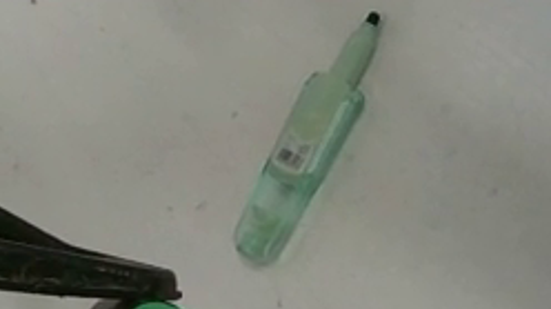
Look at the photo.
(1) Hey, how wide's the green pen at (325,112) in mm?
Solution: 25 millimeters.
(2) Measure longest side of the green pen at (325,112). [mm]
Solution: 115 millimeters.
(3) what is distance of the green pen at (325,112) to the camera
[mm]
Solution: 361 millimeters.
